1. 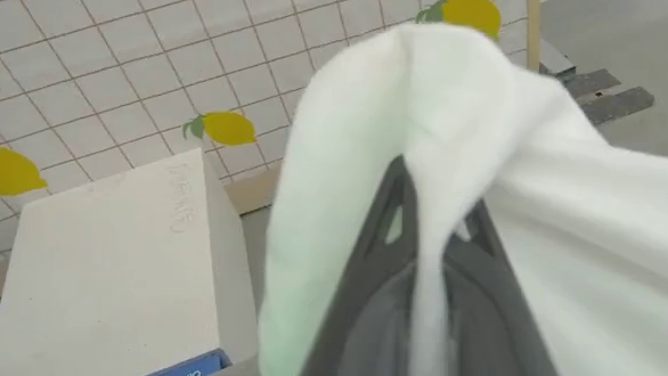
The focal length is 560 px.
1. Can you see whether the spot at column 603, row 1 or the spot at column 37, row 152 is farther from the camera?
spot at column 603, row 1
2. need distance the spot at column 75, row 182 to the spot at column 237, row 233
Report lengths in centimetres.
20.2
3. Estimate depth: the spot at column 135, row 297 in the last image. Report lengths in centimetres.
58.8
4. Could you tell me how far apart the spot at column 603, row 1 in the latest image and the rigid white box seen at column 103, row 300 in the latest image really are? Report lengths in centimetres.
99.4
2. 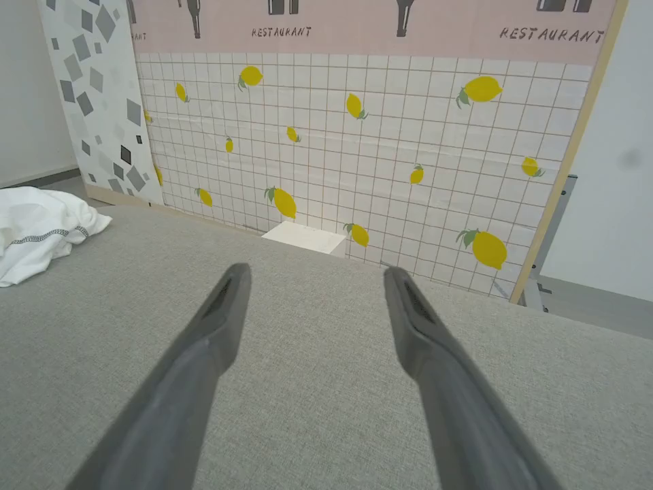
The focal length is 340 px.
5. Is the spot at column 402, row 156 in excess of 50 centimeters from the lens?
Yes
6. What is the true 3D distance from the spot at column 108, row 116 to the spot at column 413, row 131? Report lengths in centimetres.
114.9
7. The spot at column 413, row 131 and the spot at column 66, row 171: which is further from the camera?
spot at column 66, row 171
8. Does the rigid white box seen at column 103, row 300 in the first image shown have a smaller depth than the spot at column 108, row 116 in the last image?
Yes
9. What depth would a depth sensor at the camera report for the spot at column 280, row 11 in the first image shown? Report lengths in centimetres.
62.4
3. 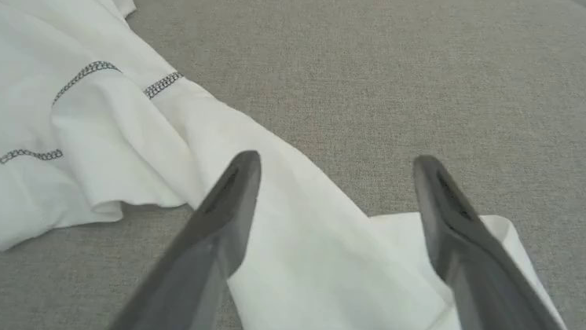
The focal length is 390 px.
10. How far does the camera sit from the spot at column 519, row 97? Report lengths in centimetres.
25.7
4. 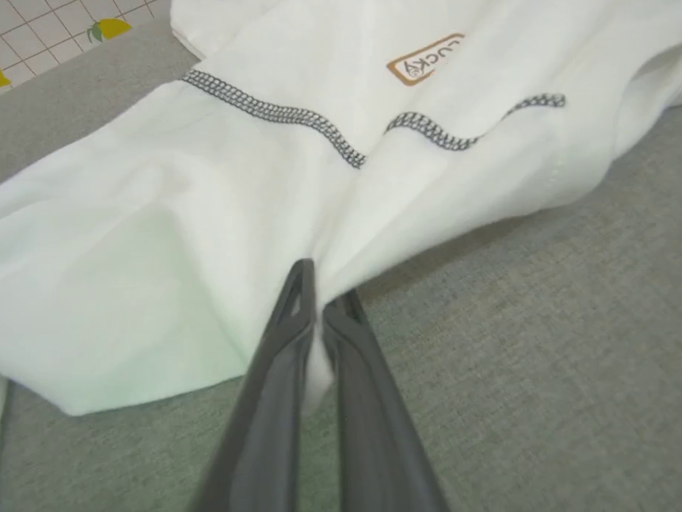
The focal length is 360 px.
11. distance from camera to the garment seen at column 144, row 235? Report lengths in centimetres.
13.0
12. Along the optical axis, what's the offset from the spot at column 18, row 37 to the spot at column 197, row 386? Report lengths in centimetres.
-43.0
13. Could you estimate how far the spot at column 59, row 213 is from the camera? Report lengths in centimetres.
13.4
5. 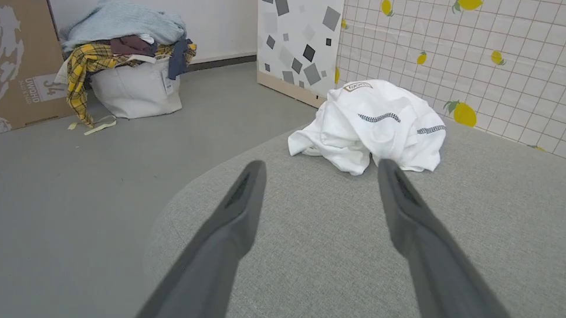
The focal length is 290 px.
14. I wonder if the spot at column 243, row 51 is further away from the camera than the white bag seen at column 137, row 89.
Yes
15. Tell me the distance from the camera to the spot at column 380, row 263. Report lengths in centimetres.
26.0
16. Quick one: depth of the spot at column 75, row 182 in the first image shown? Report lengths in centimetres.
72.1
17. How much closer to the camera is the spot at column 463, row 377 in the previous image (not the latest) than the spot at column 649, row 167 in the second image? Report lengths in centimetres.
67.2
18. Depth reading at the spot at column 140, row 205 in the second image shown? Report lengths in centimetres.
136.4
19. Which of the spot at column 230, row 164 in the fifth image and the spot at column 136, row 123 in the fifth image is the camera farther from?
spot at column 136, row 123 in the fifth image
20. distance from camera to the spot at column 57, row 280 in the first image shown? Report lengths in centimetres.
63.1
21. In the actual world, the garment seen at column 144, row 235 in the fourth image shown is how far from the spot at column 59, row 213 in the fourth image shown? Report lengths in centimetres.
4.1
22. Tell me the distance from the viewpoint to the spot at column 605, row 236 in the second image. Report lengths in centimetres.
88.1
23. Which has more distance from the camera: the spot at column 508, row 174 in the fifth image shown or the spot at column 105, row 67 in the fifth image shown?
spot at column 105, row 67 in the fifth image shown
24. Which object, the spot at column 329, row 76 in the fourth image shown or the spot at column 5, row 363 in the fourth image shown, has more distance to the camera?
spot at column 329, row 76 in the fourth image shown
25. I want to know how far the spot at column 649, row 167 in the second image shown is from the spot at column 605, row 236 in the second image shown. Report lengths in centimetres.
18.7
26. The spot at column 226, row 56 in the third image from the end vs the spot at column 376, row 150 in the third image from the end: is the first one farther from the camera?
Yes
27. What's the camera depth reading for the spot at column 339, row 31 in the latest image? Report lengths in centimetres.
117.2
